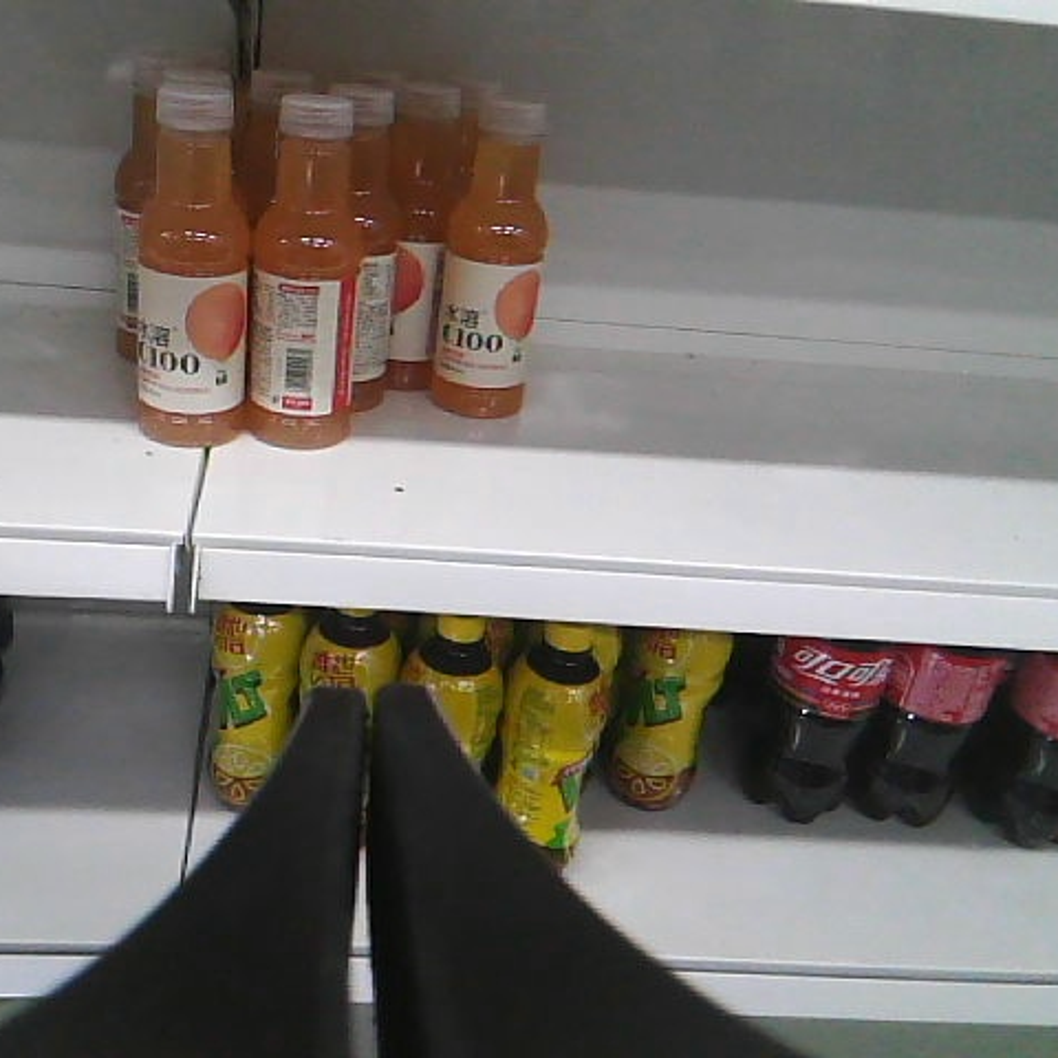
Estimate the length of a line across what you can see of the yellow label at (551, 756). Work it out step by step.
Actual size ≈ 5.5 cm
Opposite edges: (503, 745), (587, 765)
Size in the image = √((587 − 503)² + (765 − 745)²) = 86 px
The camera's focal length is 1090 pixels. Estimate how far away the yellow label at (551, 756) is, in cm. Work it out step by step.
Distance from the camera = focal length × actual size ÷ size in the image = 1090 × 5.5 ÷ 86 = 69.7 cm
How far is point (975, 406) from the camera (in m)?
0.827
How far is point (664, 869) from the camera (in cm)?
78.5
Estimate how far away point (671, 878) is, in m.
0.778
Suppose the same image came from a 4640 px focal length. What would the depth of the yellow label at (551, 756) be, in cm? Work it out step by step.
Distance from the camera = focal length × actual size ÷ size in the image = 4640 × 5.5 ÷ 86 = 296.7 cm
